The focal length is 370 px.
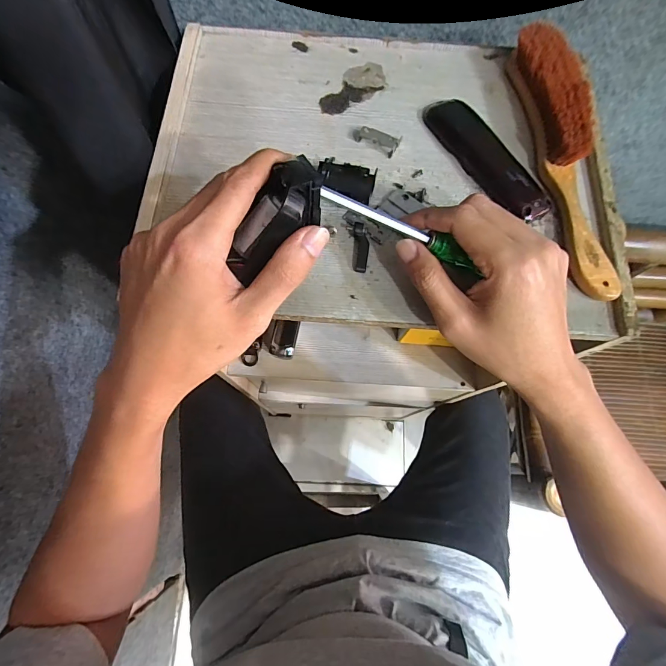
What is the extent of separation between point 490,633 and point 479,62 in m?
0.638

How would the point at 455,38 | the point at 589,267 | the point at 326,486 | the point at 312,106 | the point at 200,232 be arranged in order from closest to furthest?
1. the point at 200,232
2. the point at 589,267
3. the point at 312,106
4. the point at 455,38
5. the point at 326,486

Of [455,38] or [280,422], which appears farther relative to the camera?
[280,422]

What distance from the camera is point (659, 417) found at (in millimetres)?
895

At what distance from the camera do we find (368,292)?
0.297 meters

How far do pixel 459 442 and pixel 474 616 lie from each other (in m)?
0.235

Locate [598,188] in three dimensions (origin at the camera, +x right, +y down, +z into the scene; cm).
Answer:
(23.2, -12.6, 32.1)

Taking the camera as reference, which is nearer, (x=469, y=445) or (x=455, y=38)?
(x=455, y=38)

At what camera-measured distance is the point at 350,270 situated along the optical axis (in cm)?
30.2

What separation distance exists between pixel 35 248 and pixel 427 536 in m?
0.647

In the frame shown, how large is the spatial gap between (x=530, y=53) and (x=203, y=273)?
353 mm

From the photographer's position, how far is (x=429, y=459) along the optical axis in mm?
614

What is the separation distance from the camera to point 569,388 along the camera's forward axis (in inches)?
9.76

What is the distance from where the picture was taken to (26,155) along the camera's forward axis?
0.427 meters

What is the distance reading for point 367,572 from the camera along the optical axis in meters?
0.460

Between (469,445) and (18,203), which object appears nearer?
(18,203)

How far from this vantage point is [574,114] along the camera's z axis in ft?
1.002

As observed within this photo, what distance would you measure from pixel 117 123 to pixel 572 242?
0.369m

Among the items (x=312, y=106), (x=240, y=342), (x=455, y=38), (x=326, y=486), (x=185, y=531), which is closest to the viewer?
(x=240, y=342)

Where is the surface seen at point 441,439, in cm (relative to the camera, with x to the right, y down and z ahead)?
(18.5, 18.3, 63.0)

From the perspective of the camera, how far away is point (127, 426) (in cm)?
21.8

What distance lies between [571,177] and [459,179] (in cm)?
9.3

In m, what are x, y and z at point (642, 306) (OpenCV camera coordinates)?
(0.744, -0.063, 0.886)
